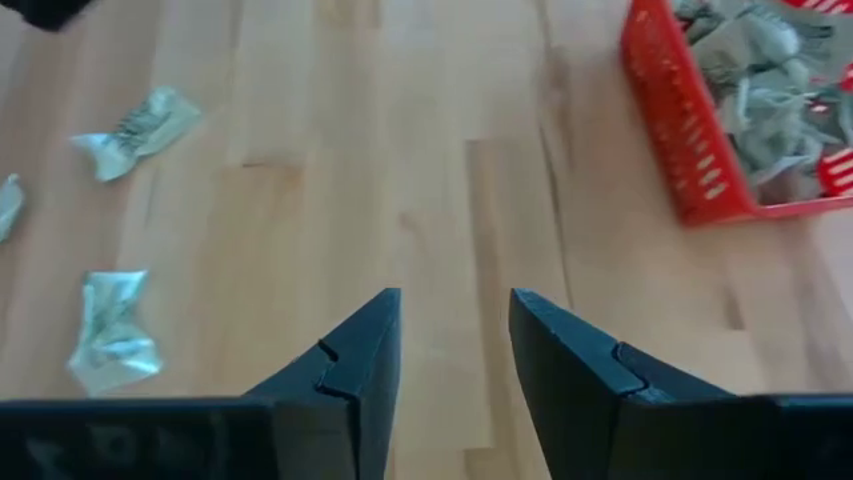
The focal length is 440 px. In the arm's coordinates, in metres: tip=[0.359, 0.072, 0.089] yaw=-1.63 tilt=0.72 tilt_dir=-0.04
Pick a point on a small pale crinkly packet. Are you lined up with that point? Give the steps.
Small pale crinkly packet: at (157, 122)
Going straight down, the gripper lands at: (450, 352)
Error right in the image ~ -0.154 m
Error up in the image ~ 0.118 m
Image right, in the arm's axes = (cos(yaw), sin(yaw)) = (cos(-1.63), sin(-1.63)) = (-0.059, -0.998)
Image up, in the arm's axes = (-sin(yaw), cos(yaw)) = (0.998, -0.059)
Move = error right * image right + error up * image up = -0.154 * (-0.059, -0.998) + 0.118 * (0.998, -0.059) = (0.127, 0.147) m
Goal = tip + move = (0.359, 0.072) + (0.127, 0.147) = (0.486, 0.219) m
Distance to move = sqrt(0.127**2 + 0.147**2) = 0.194 m
Lined up (within 0.02 m)? 0.194 >= 0.02, so no
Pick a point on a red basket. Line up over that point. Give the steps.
Red basket: at (697, 160)
Going straight down, the gripper lands at: (450, 352)
Error right in the image ~ 0.116 m
Error up in the image ~ 0.083 m
Image right, in the arm's axes = (cos(yaw), sin(yaw)) = (cos(-1.63), sin(-1.63)) = (-0.059, -0.998)
Image up, in the arm's axes = (-sin(yaw), cos(yaw)) = (0.998, -0.059)
Move = error right * image right + error up * image up = 0.116 * (-0.059, -0.998) + 0.083 * (0.998, -0.059) = (0.076, -0.121) m
Goal = tip + move = (0.359, 0.072) + (0.076, -0.121) = (0.435, -0.049) m
Distance to move = sqrt(0.076**2 + (-0.121)**2) = 0.143 m
Lined up to begin with (within 0.02 m)? 0.143 >= 0.02, so no
